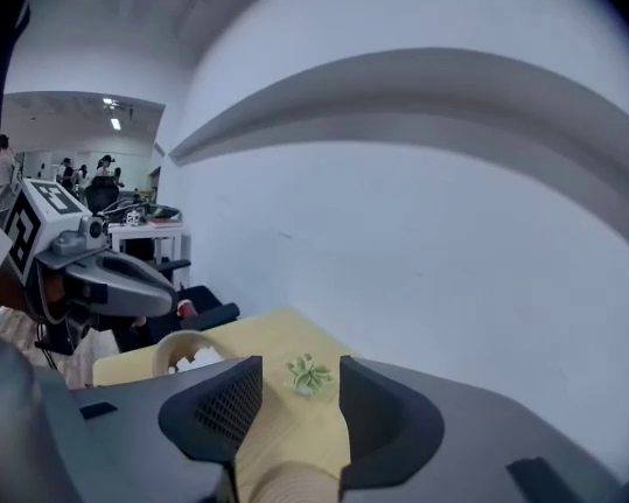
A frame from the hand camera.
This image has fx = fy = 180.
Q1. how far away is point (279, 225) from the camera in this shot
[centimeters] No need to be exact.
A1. ~68cm.

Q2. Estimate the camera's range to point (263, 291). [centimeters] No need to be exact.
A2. ~75cm.

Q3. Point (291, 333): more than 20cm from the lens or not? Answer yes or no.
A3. Yes.

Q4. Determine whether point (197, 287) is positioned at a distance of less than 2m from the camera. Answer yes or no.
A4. Yes.

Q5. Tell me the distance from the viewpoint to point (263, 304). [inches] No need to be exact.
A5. ~30in.

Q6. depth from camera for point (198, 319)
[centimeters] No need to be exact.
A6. ~56cm.

